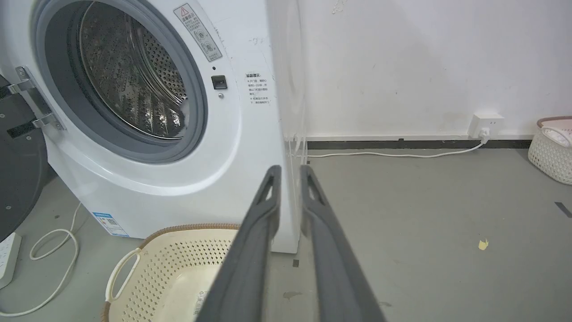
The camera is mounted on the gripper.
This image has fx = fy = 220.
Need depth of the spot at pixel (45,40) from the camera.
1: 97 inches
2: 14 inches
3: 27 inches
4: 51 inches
2
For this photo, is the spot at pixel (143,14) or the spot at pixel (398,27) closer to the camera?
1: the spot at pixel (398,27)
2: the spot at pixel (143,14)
2
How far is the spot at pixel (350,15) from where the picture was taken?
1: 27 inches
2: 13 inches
1
